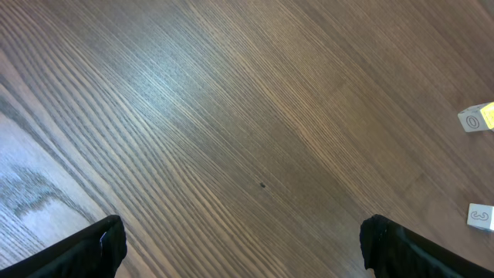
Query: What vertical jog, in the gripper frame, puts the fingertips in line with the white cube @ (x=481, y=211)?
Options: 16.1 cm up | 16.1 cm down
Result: 16.1 cm down
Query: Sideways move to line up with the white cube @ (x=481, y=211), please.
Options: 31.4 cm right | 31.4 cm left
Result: 31.4 cm right
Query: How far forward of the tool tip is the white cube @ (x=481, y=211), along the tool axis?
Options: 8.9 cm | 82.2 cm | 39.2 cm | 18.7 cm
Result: 18.7 cm
